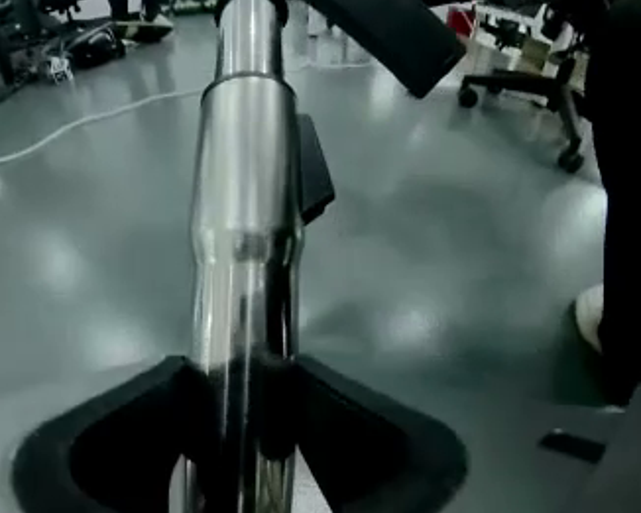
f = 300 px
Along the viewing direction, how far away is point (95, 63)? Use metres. About 0.956 meters from the camera.
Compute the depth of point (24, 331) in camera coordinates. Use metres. 0.252 meters or so.
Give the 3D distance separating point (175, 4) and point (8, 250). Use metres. Looks like 3.541 meters.
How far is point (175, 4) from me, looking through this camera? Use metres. Point (175, 4) sits about 2.280 meters away.
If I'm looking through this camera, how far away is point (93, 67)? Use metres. Point (93, 67) sits about 0.935 meters away.
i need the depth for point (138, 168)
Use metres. The depth is 0.479 meters.
